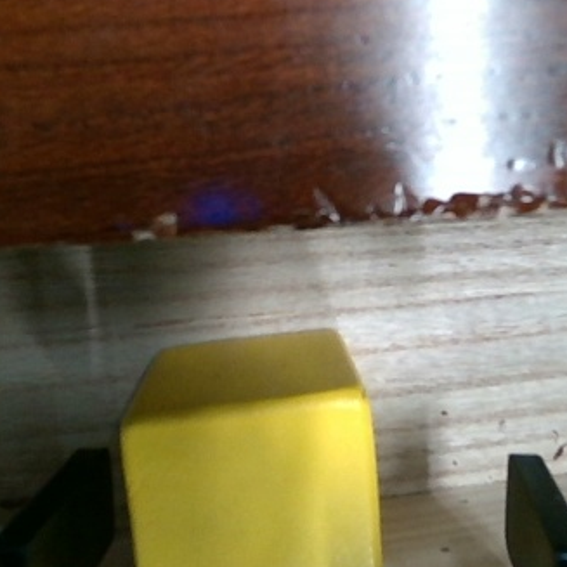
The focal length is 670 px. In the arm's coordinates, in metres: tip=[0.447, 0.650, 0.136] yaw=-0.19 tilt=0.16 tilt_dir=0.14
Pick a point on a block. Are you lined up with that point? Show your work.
Block: at (245, 432)
Where the gripper would land: (315, 470)
Error right in the image ~ -0.017 m
Error up in the image ~ 0.022 m
Image right, in the arm's axes = (cos(yaw), sin(yaw)) = (cos(-0.19), sin(-0.19)) = (0.982, -0.189)
Image up, in the arm's axes = (-sin(yaw), cos(yaw)) = (0.189, 0.982)
Move = error right * image right + error up * image up = -0.017 * (0.982, -0.189) + 0.022 * (0.189, 0.982) = (-0.013, 0.025) m
Target = tip + move = (0.447, 0.650) + (-0.013, 0.025) = (0.434, 0.675) m
Distance to move = sqrt((-0.013)**2 + 0.025**2) = 0.028 m
Lined up (within 0.02 m)? 0.028 >= 0.02, so no
